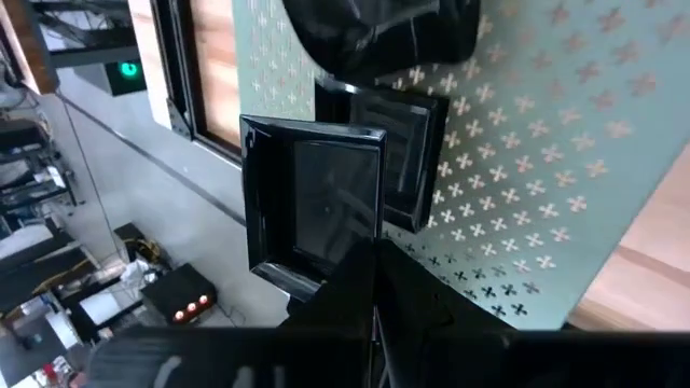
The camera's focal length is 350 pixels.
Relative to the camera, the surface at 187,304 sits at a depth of 121.6 in.
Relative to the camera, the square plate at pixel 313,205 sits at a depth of 5.2 in.
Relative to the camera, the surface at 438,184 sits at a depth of 6.9 in.
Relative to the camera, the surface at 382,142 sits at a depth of 4.2 in.
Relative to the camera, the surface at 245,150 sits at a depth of 5.2 in.
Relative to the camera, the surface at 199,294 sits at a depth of 124.8 in.
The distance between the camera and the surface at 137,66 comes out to 68.7 in.
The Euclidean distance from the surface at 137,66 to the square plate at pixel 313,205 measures 80.1 in.
